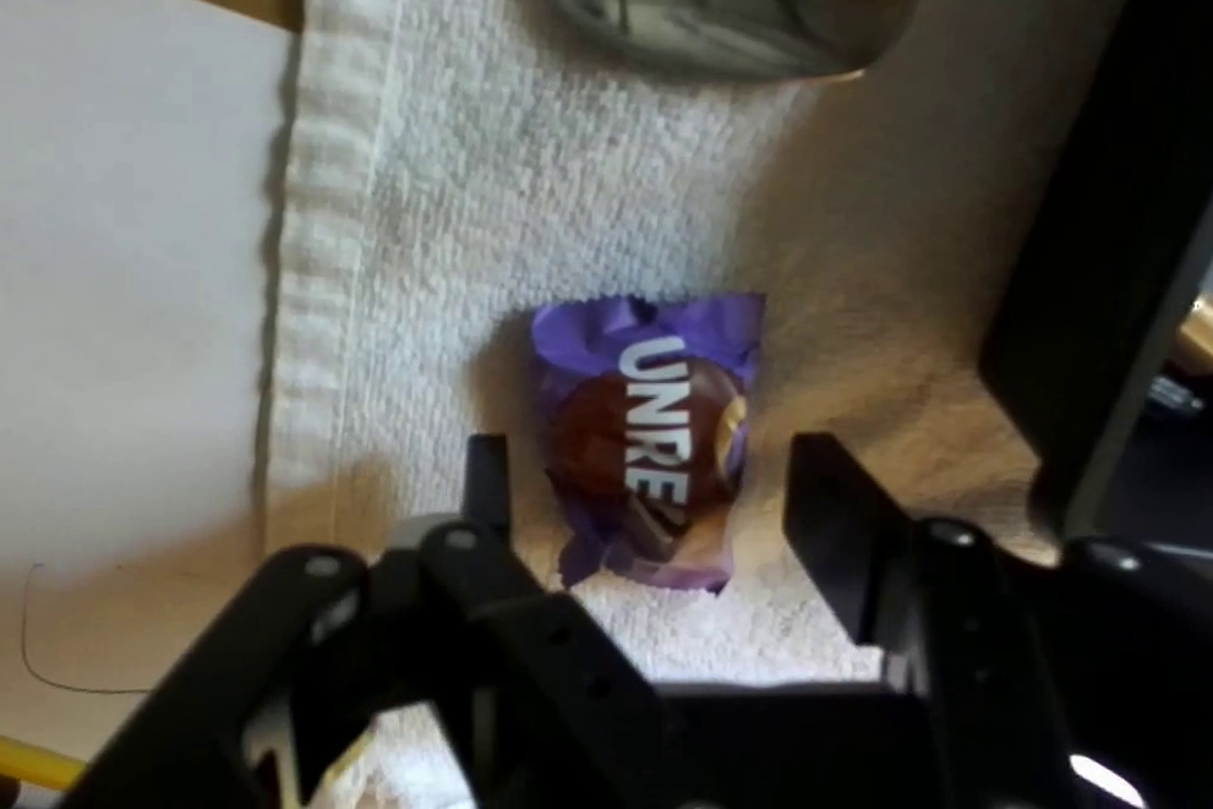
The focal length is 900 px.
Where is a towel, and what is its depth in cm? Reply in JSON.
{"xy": [520, 174], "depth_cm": 16.3}
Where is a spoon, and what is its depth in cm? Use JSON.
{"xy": [738, 3], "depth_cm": 14.5}
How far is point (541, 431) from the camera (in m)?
0.183
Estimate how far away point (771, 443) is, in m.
0.188
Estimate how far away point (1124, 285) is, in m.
0.134
